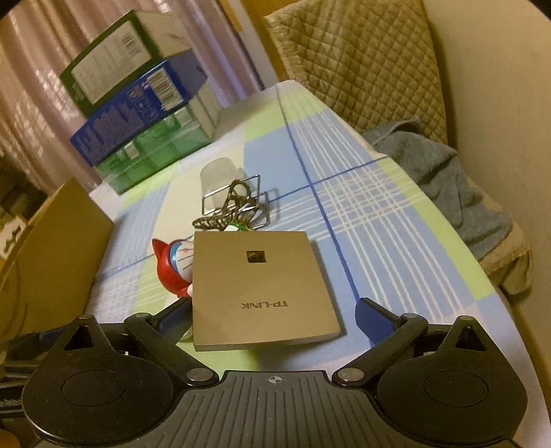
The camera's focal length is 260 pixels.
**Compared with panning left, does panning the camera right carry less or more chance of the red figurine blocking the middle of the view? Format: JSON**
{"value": "less"}

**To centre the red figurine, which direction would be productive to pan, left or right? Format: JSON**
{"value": "left"}

